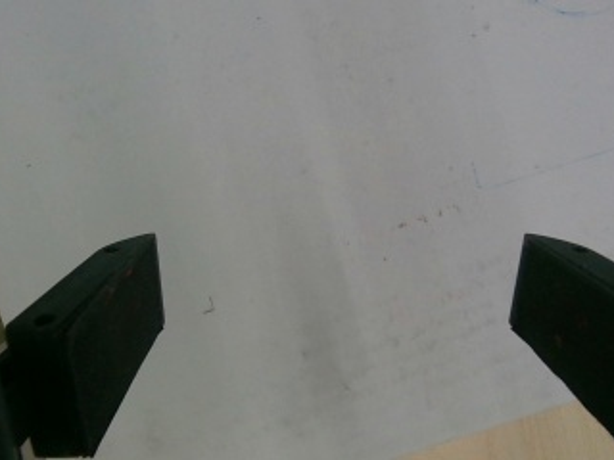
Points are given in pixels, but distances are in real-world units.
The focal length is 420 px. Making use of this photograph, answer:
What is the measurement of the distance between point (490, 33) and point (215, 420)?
0.804ft

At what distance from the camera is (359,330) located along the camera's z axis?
0.216 meters

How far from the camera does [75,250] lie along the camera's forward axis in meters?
0.205

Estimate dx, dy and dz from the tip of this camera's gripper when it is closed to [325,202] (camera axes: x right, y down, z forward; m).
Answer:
(0.003, -0.021, 0.101)

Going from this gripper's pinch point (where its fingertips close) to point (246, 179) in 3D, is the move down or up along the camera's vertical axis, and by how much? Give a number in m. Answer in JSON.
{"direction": "up", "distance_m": 0.032}

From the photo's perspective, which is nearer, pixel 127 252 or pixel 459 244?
pixel 127 252

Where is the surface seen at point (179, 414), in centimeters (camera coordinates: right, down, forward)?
(-6.5, 9.4, 21.0)

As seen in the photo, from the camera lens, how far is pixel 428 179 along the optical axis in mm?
217

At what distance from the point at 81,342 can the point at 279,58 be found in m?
0.181

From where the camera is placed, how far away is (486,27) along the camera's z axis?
217mm

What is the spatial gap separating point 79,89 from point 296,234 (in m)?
0.130

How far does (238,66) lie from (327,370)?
0.162 metres

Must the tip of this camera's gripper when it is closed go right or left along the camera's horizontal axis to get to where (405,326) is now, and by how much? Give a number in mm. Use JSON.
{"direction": "right", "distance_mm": 45}

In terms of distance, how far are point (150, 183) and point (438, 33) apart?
0.544ft

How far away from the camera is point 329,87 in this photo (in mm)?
212

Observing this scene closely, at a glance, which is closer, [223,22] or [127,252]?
[127,252]

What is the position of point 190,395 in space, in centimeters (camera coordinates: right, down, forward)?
(-5.9, 8.5, 21.1)

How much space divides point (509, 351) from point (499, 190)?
0.085 metres

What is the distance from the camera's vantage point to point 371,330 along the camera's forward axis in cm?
21.6

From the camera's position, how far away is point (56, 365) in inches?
2.37

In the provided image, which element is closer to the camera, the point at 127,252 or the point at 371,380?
the point at 127,252

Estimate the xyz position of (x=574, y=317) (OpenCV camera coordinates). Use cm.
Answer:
(5.1, 1.7, 8.0)

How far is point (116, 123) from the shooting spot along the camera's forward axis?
0.674ft

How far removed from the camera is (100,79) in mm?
205

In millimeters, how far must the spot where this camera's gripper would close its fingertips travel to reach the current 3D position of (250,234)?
105
